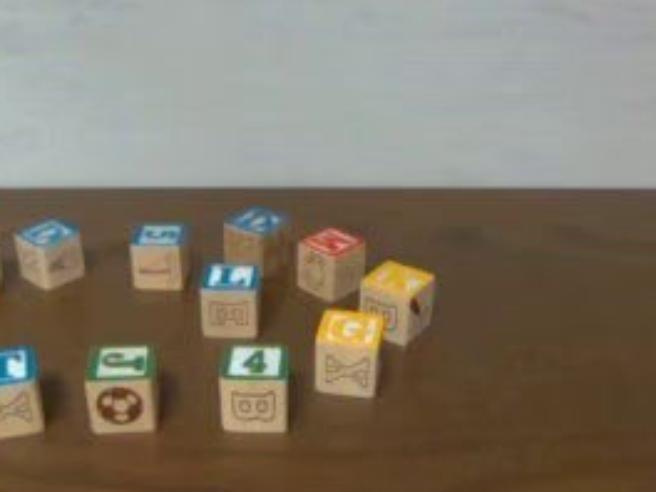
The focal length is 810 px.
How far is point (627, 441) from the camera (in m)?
0.362
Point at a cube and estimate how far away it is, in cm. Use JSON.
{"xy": [3, 373], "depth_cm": 37.0}
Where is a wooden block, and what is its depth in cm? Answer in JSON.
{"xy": [120, 381], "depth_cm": 36.6}
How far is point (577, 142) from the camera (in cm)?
58.9
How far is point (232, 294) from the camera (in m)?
0.431
